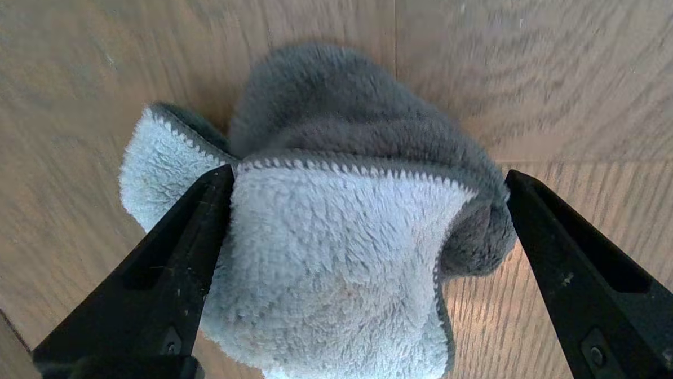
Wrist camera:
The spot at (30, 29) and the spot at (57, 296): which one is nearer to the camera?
The spot at (30, 29).

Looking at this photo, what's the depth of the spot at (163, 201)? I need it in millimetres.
131 mm.

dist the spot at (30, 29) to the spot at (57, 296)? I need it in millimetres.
142 mm.

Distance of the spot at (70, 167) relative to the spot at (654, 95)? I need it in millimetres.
230 mm.

